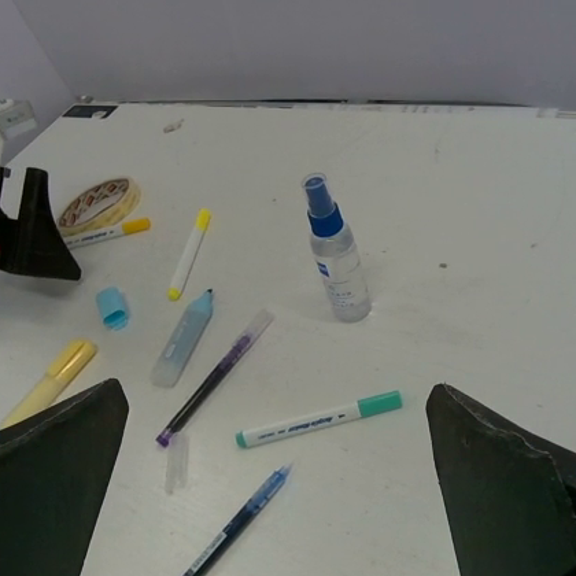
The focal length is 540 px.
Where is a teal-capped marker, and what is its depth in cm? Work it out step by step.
Location: (318, 421)
Edges: (235, 441), (402, 398)
Size in the image = √((402 - 235)² + (441 - 398)²) = 172 px
Real size ≈ 12.3 cm
Depth = focal length · real size / size in the image = 540 · 12.3 / 172 = 38.6 cm
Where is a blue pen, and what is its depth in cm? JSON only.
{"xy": [225, 538], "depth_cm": 34.9}
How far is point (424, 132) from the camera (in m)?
0.57
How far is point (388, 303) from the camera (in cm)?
44.0
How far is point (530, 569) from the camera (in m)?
0.09
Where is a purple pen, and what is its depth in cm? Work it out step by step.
Location: (213, 373)
Edges: (161, 443), (268, 314)
Size in the image = √((268 - 161)² + (443 - 314)²) = 168 px
Real size ≈ 13.9 cm
Depth = focal length · real size / size in the image = 540 · 13.9 / 168 = 44.7 cm
